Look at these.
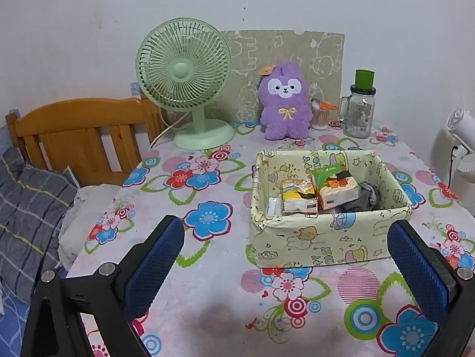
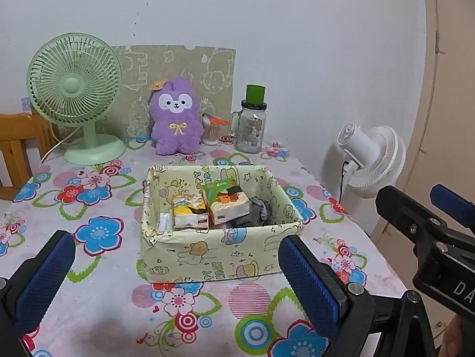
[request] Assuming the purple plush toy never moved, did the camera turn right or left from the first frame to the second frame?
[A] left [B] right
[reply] B
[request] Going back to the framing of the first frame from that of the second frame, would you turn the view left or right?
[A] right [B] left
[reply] B
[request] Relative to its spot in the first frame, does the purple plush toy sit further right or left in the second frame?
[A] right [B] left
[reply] B
